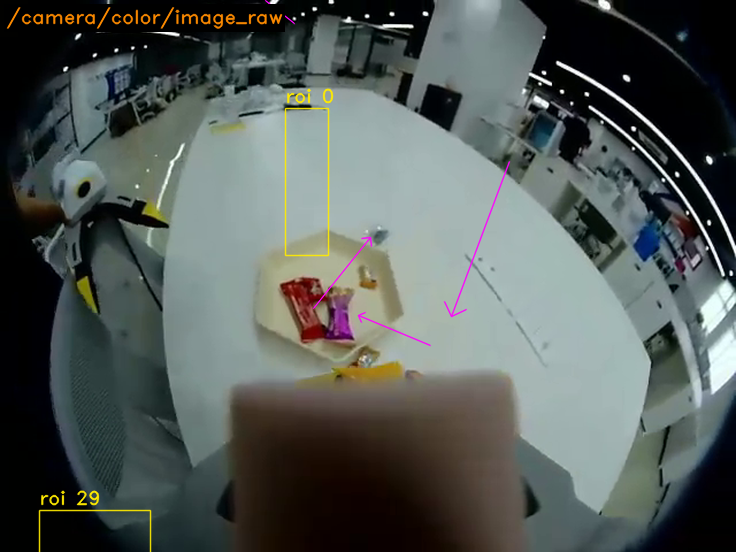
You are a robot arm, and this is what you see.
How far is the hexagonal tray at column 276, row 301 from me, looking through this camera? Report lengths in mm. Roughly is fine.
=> 326mm.
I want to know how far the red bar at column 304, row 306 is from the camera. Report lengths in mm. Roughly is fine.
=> 318mm.
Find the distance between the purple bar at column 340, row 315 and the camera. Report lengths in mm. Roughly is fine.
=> 316mm.
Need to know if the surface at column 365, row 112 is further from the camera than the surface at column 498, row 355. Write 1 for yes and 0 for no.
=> 1
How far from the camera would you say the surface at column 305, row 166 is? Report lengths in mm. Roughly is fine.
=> 577mm.
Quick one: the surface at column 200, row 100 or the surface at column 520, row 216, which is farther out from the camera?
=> The surface at column 200, row 100.
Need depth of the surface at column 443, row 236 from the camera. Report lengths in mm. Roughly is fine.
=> 505mm.
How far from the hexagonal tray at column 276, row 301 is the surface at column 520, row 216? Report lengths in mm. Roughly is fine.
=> 730mm.
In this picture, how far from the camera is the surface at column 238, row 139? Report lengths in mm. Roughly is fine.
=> 632mm.
